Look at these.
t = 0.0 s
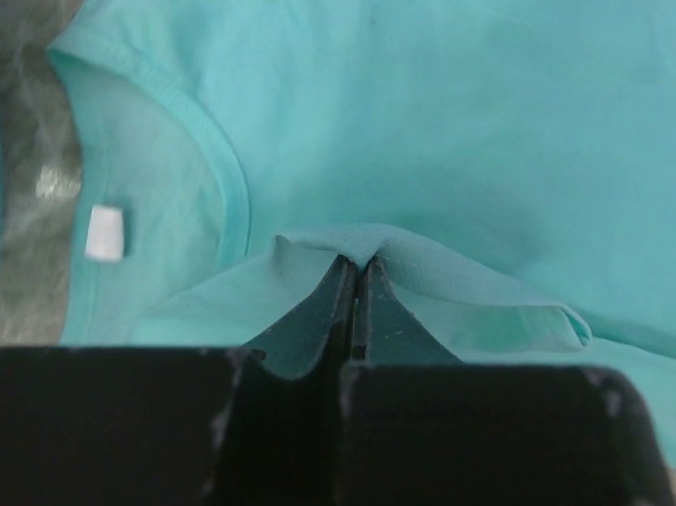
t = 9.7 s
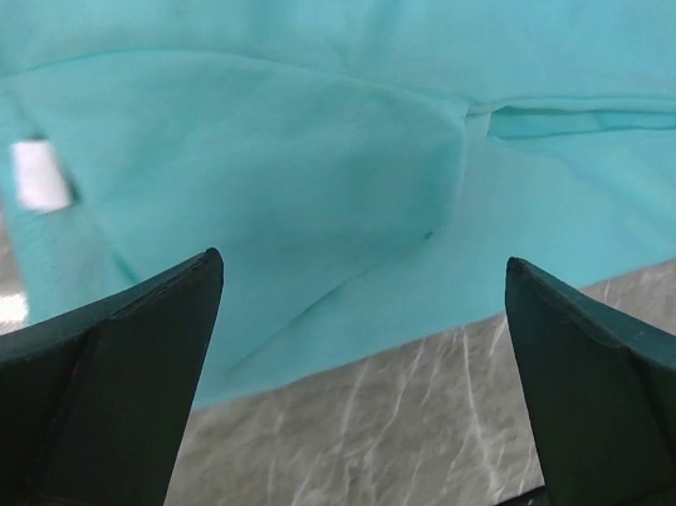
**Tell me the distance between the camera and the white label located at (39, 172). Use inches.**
~7.5 inches

